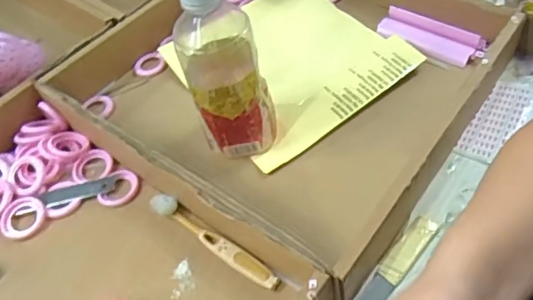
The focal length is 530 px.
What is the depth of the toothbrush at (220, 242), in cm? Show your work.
Edge pixels: (153, 196), (278, 288)
Real span across the view ≈ 12.9 cm
Apparent span = sqrt((278 - 153)^2 + (288 - 196)^2) = 155 px
Distance = focal length * real span / apparent span = 530 * 12.9 / 155 = 44.1 cm
